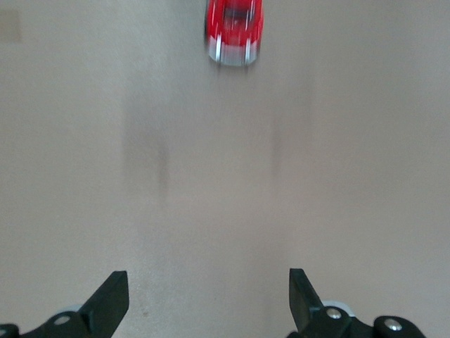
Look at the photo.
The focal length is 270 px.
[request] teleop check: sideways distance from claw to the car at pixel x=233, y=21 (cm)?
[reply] Probably 1.5 cm right.
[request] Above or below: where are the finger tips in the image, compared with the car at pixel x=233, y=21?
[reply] In the image, the finger tips are below the car at pixel x=233, y=21.
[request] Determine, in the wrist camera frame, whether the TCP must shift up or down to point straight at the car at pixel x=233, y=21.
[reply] Nudge it up.
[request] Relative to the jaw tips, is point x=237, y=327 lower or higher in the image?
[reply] Point x=237, y=327 is lower in the image.
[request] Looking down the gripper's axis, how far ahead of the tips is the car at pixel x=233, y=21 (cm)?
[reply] Around 5.5 cm to go.
